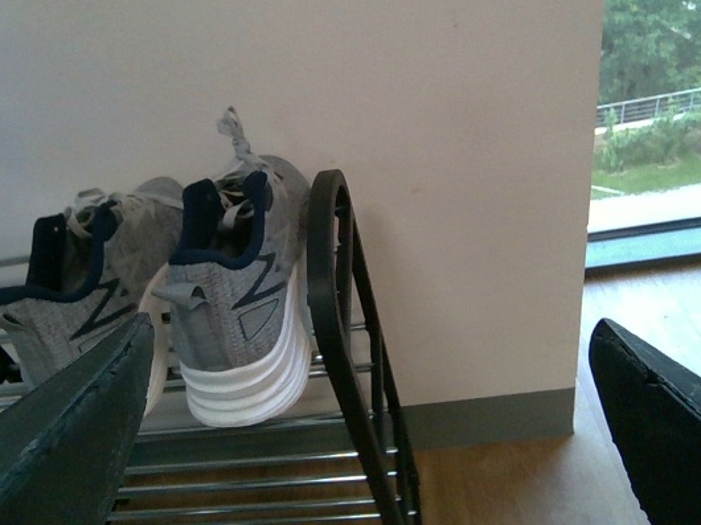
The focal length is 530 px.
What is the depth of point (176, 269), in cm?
28.0
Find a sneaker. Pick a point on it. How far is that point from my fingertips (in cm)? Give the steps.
Where the fingertips would meet: at (371, 332), depth: about 10.0 cm
Sneaker: at (233, 287), depth: about 29.9 cm
Forward = object depth - fingertip depth = 29.9 - 10.0 = 19.9 cm
Right of the fingertips: about -6.2 cm
Down from the fingertips: about 1.9 cm
Distance = sqrt(forward^2 + right^2 + down^2) = sqrt(19.9^2 + (-6.2)^2 + 1.9^2) = 20.9 cm
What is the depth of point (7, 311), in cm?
29.3
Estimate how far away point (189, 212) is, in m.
0.345
